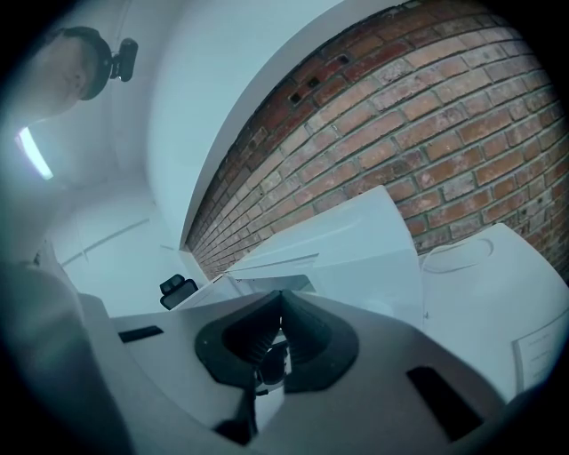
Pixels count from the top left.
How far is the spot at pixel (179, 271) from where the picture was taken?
168.7 centimeters.

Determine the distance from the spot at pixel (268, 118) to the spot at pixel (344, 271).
54.4 centimeters.

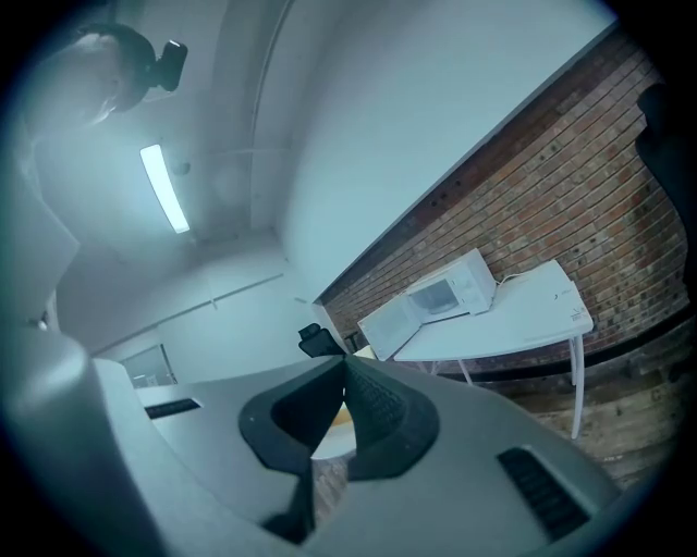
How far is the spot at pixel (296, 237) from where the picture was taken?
229.7 centimeters.

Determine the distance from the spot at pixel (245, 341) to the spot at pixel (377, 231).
233.4 centimeters.

